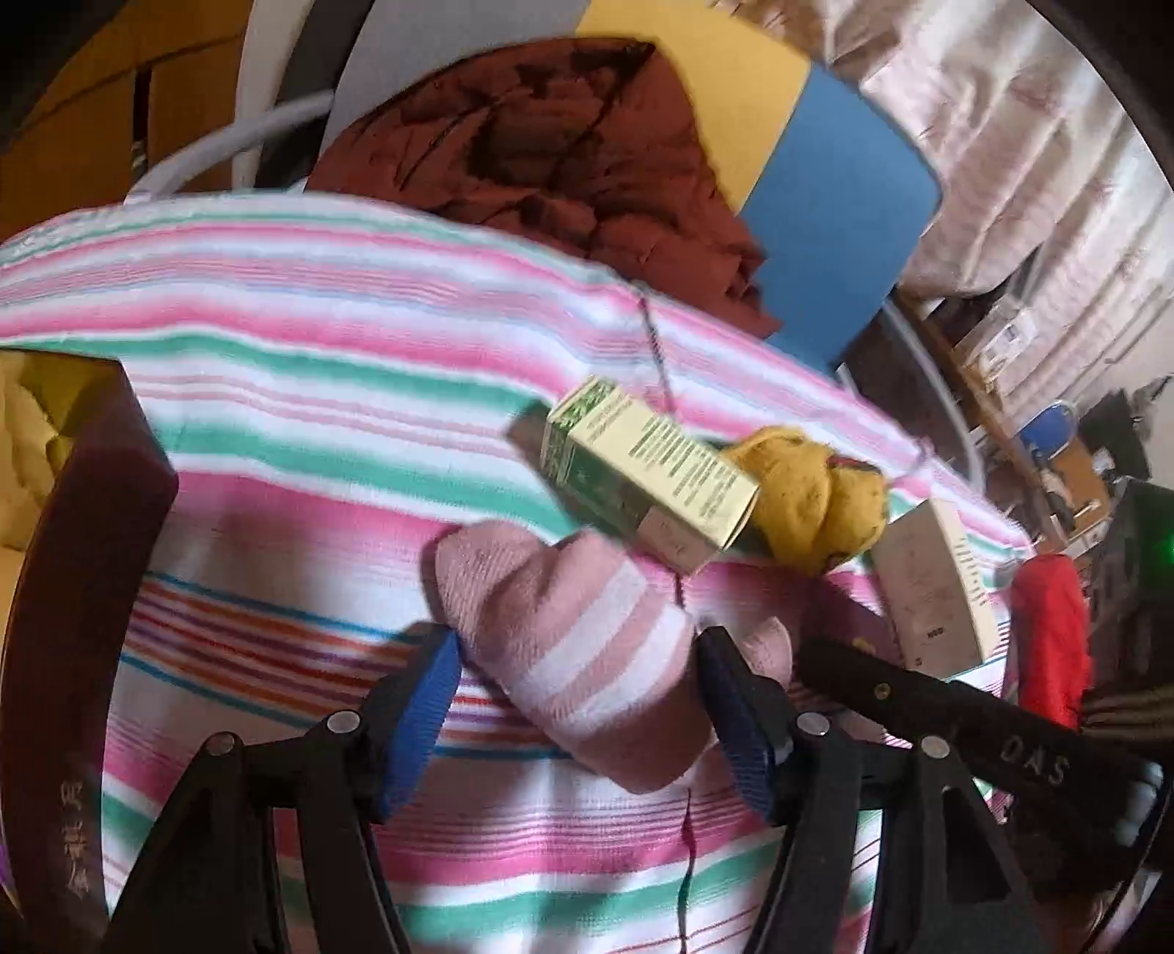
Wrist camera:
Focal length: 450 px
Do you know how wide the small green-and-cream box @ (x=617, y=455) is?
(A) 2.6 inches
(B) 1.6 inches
(B)
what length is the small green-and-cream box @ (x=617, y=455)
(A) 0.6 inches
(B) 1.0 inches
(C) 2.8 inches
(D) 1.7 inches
(C)
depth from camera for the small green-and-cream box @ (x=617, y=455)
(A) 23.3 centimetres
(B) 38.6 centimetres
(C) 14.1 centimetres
(C)
